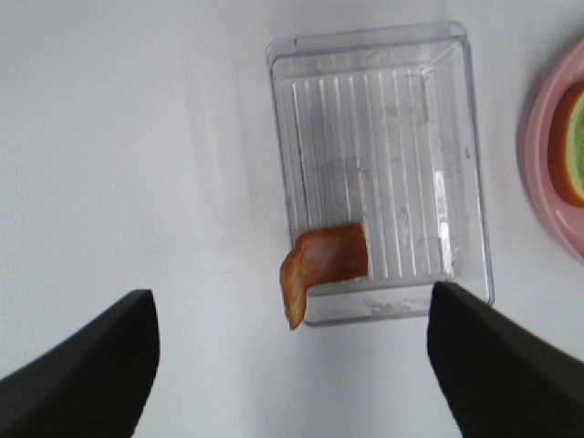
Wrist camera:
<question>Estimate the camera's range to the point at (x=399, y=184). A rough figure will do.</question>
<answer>About 349 mm.</answer>
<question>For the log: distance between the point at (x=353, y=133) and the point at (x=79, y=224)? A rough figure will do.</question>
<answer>About 219 mm.</answer>
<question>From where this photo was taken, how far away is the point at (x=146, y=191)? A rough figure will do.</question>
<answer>About 342 mm.</answer>
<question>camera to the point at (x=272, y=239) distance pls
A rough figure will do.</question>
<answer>About 348 mm.</answer>
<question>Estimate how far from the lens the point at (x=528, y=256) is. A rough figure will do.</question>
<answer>About 356 mm.</answer>
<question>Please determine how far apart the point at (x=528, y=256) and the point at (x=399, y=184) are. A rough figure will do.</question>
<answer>About 117 mm.</answer>
